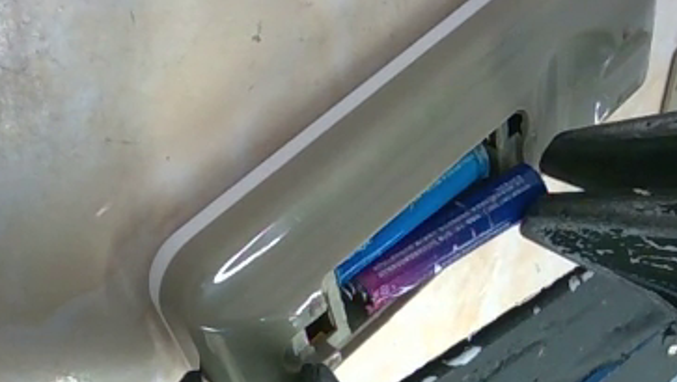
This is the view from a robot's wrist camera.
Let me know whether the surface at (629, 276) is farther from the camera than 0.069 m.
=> yes
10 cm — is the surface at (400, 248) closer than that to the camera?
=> no
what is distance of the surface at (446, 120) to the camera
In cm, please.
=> Maybe 15.0 cm.
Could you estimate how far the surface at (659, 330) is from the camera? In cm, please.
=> The depth is 35.8 cm.
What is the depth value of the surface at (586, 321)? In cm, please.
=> Looks like 30.1 cm.
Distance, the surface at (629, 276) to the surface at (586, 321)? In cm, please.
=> They're about 15.0 cm apart.
